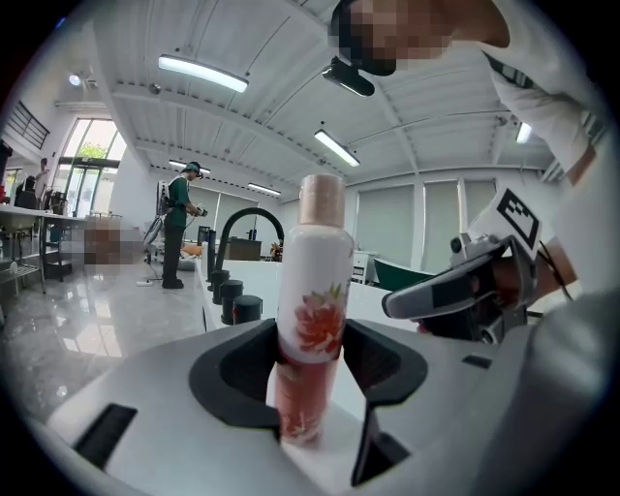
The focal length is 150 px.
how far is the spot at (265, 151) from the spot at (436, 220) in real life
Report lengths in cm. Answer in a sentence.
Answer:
The straight-line distance between the spot at (436, 220) and the spot at (265, 151) is 460.0 cm.
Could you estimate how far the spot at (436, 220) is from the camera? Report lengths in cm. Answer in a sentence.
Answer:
The camera is separated from the spot at (436, 220) by 285.2 cm.
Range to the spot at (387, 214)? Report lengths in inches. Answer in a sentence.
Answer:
Seen from the camera, the spot at (387, 214) lies at a depth of 145.5 in.
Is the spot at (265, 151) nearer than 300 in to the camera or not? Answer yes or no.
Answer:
Yes
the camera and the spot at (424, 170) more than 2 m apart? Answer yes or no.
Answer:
Yes
